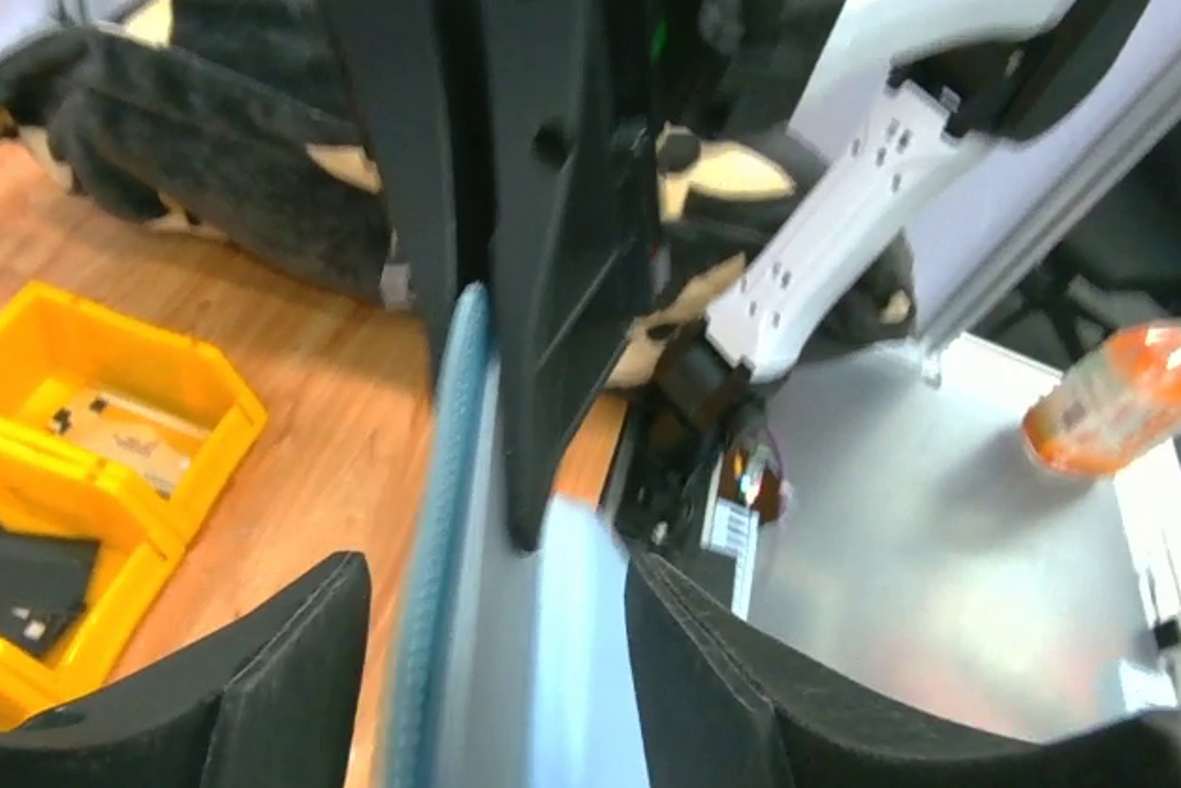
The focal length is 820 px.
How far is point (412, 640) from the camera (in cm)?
12.4
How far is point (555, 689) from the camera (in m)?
0.17
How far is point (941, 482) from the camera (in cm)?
76.7
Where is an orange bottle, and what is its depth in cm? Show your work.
Pixel: (1142, 386)
Edges: (1116, 333), (1177, 435)
Span in the image = √((1177 - 1116)² + (435 - 333)²) = 119 px
True span ≈ 10.6 cm
Distance = focal length · true span / span in the image = 820 · 10.6 / 119 = 73.0 cm
